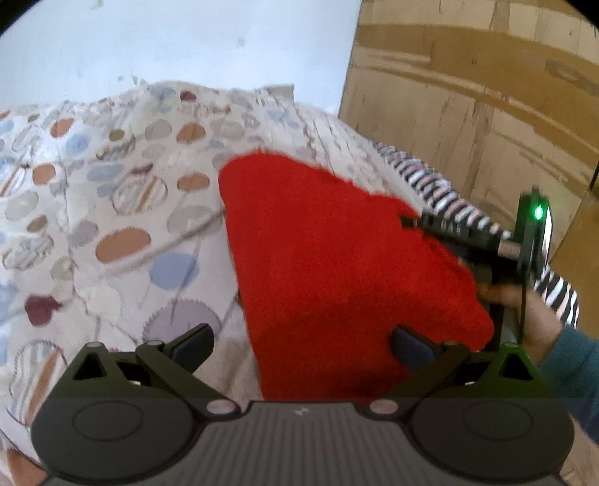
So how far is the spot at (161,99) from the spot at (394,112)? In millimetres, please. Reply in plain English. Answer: I get 940 mm.
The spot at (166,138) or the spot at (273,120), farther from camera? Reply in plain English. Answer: The spot at (273,120) is the more distant one.
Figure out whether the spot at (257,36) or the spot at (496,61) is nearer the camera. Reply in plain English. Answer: The spot at (496,61), I think.
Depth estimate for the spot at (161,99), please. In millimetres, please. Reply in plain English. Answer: Maybe 474 mm.
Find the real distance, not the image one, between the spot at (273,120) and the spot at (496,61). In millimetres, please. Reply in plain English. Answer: ~730 mm
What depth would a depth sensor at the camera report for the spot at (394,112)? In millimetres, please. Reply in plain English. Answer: About 1028 mm from the camera.
